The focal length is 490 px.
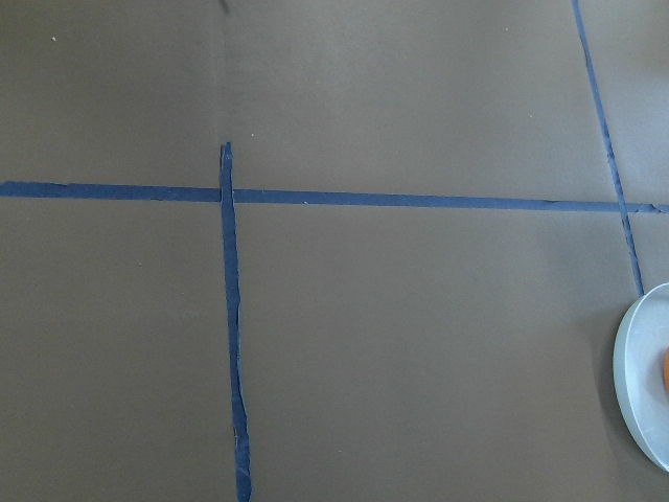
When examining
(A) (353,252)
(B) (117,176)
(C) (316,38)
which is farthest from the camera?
(C) (316,38)

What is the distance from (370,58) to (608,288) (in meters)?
0.31

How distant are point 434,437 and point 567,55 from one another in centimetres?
41.3

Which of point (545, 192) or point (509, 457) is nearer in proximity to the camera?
point (509, 457)

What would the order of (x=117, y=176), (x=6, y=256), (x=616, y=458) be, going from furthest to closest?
(x=616, y=458) → (x=117, y=176) → (x=6, y=256)

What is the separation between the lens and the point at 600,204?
482mm

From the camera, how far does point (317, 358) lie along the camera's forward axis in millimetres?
337

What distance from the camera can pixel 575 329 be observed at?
434 millimetres

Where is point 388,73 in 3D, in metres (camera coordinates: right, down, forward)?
(0.045, -0.154, 0.414)

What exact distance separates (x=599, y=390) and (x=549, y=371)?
5.9 cm

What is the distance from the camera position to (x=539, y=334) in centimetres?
41.7

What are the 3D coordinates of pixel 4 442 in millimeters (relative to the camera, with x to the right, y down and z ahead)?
(-179, 102, 261)

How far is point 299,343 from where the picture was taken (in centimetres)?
33.5

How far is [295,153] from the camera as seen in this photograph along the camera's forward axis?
364 millimetres

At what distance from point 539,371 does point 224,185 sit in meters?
0.30

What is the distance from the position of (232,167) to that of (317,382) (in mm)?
161

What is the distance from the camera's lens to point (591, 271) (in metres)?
0.46

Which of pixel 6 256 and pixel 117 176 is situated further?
pixel 117 176

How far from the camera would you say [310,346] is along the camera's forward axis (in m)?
0.34

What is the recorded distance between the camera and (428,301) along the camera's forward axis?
38.1 centimetres

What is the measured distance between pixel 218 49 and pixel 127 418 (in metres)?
0.26

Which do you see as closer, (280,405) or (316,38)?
(280,405)

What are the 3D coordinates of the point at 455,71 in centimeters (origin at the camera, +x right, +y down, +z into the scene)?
(11.0, -16.7, 44.5)
